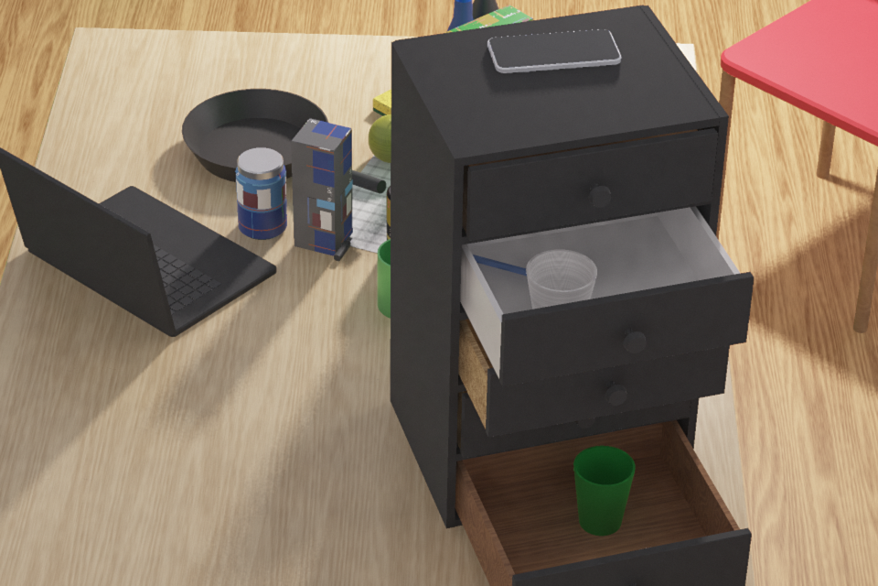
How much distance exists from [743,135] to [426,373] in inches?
88.75

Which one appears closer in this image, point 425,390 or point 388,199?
point 425,390

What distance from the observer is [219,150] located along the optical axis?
12.650 feet

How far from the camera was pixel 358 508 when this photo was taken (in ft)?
10.427

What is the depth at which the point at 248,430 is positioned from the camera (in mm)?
3303

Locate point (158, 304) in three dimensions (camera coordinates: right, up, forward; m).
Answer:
(-0.407, -0.017, 3.426)

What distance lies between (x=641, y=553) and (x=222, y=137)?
1259 mm

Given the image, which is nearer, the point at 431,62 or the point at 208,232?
the point at 431,62

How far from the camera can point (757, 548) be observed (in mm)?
4152

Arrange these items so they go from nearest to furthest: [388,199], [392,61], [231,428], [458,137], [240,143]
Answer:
[458,137]
[392,61]
[231,428]
[388,199]
[240,143]

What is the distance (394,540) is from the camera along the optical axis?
3129 mm

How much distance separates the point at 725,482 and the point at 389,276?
59.5cm

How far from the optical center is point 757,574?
410.1cm

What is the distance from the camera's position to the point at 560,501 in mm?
3174

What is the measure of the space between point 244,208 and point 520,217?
2.865 ft

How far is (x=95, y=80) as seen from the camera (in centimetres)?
403.0

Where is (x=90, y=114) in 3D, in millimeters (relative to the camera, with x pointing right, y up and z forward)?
(-583, 297, 3943)

